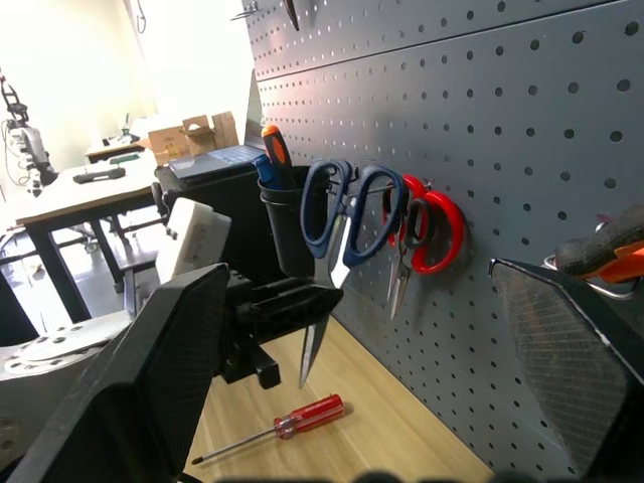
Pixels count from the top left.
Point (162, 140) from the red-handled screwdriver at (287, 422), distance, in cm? 123.0
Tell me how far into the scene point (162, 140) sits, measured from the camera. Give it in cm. 141.1
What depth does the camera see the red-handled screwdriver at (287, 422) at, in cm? 45.3
